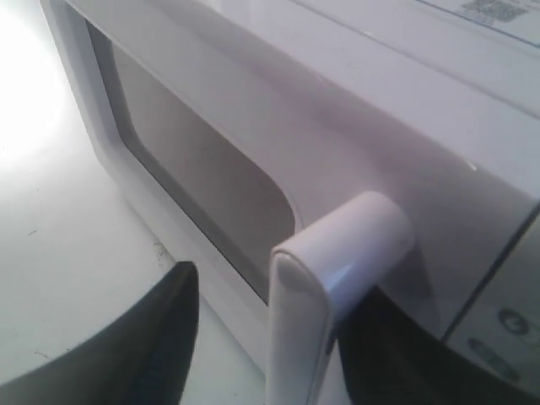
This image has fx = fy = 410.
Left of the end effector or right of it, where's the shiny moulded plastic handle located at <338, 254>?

right

